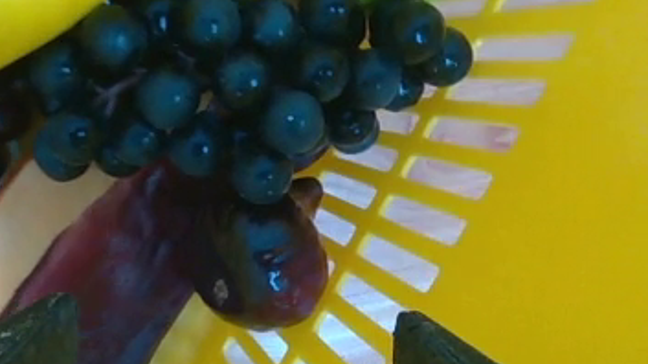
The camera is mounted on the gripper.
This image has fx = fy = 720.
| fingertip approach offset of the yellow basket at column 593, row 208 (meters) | 0.03 |
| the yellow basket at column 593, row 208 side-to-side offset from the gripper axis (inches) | right by 3 |
